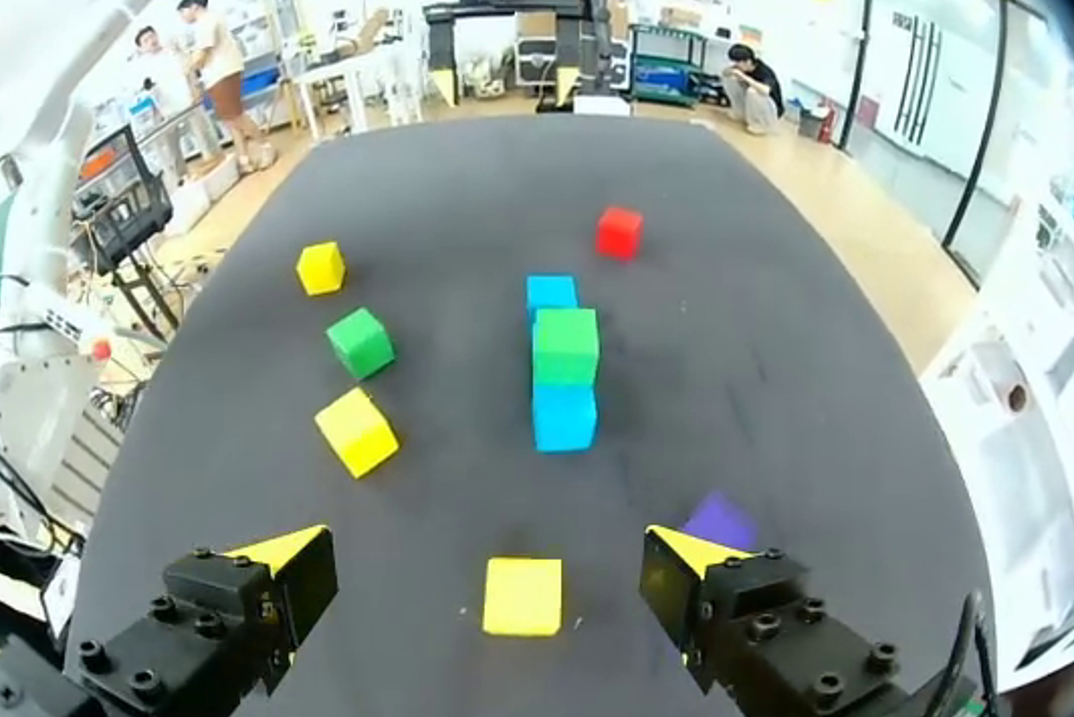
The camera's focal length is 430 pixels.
### If you stood behind the lens, would the small matte blue cube at pixel <564, 408> be on your right compared to the yellow cube at pixel <362, 439>?
yes

### Nudging the green cube at pixel <362, 346> so it sits nearer the image's vertical centre line means moving it which way, right or left?
right

### If the small matte blue cube at pixel <564, 408> were pushed straight toward the green cube at pixel <362, 346>, which way would it move from the camera's view, left or right?
left

